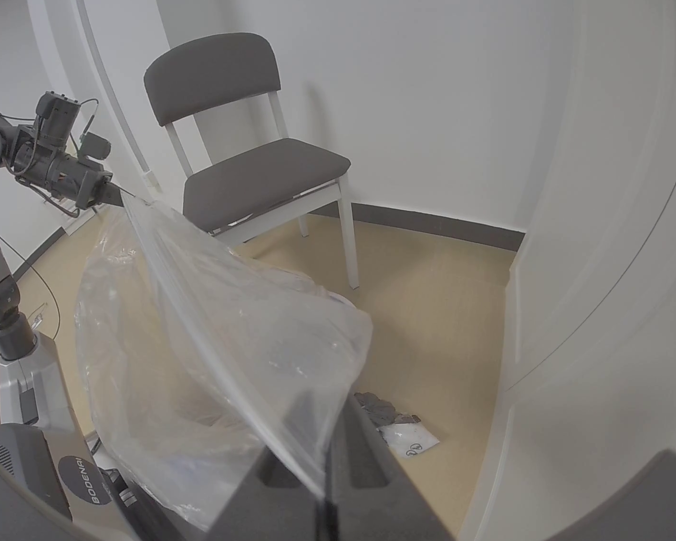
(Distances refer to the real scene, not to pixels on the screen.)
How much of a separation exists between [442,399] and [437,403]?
0.016m

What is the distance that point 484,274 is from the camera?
805 millimetres

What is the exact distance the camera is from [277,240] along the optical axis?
42.27 inches

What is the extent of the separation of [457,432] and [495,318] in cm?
36.2

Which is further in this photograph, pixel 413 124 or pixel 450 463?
pixel 413 124

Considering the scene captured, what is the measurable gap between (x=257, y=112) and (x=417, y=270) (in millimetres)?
908

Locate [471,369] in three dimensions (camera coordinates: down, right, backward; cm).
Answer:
(26.4, 36.0, -59.5)

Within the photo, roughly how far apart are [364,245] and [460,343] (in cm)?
51.2

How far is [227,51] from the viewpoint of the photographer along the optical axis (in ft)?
1.655

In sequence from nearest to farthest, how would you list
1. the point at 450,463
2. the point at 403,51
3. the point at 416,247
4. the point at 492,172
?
1. the point at 450,463
2. the point at 403,51
3. the point at 492,172
4. the point at 416,247

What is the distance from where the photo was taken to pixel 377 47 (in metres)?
0.574

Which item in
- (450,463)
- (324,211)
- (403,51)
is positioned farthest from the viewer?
(324,211)

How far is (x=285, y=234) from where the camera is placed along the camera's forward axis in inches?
43.20

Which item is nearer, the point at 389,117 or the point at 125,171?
the point at 389,117

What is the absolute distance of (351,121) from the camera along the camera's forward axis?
2.572 feet

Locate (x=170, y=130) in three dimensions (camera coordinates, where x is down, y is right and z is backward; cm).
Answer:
(-40.5, -48.2, -55.5)

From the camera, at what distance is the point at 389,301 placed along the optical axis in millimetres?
785

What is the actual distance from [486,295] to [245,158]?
86.1 centimetres

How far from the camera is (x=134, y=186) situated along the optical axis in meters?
1.116

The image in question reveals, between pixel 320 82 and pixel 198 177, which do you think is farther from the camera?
pixel 320 82

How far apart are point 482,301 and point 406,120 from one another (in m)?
0.631

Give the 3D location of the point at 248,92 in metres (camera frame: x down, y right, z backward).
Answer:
(-0.528, -0.261, -0.601)

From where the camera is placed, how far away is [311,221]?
3.736 feet
